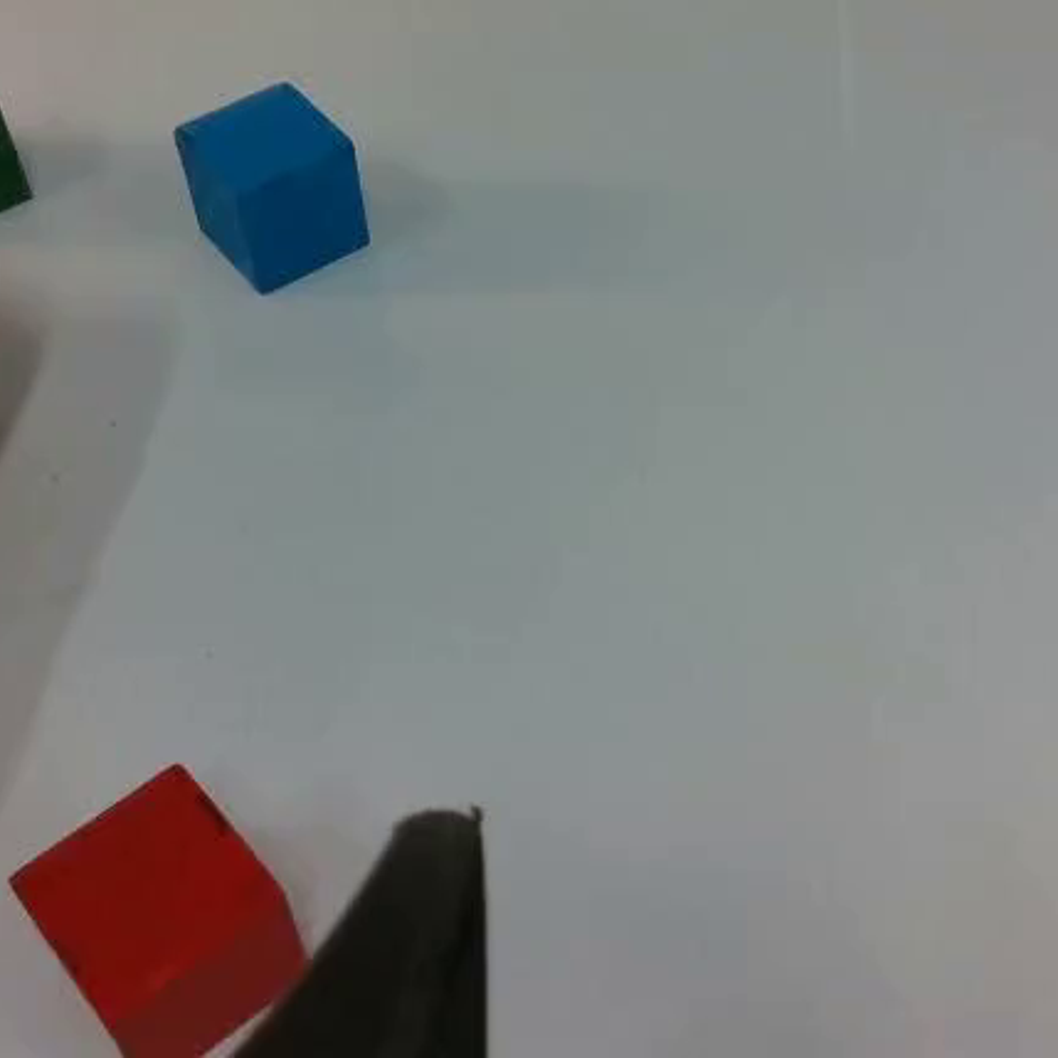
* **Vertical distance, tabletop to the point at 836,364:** 0.0 centimeters
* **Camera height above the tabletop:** 38.7 centimeters
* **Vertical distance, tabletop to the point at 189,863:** 4.9 centimeters
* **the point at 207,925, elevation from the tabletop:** 4.9 centimeters
